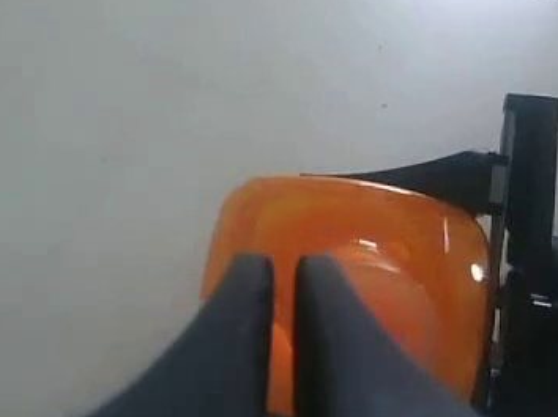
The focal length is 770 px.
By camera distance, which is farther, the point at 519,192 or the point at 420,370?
the point at 519,192

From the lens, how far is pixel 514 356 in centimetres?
26.2

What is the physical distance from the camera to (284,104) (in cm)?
56.0

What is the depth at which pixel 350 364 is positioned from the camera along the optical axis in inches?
3.34

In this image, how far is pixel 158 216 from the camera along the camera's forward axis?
1.602 feet

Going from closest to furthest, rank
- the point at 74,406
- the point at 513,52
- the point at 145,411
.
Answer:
the point at 145,411 < the point at 74,406 < the point at 513,52

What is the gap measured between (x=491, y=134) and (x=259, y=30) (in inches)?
7.76

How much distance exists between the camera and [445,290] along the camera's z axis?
0.25 metres

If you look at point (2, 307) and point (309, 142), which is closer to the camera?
point (2, 307)

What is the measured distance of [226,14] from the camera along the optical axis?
0.61 m

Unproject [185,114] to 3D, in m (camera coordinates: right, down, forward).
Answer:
(-0.066, -0.067, 0.545)

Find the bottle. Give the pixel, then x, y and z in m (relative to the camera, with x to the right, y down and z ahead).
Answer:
(418, 262), at (0.045, 0.017, 0.250)

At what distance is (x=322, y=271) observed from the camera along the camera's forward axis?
0.11m

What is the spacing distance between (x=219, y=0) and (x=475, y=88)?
0.22 metres

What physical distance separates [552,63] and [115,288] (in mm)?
391

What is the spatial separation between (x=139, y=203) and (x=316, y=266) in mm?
390

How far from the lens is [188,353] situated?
8.7 cm

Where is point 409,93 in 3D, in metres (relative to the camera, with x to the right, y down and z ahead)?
(0.099, -0.087, 0.580)
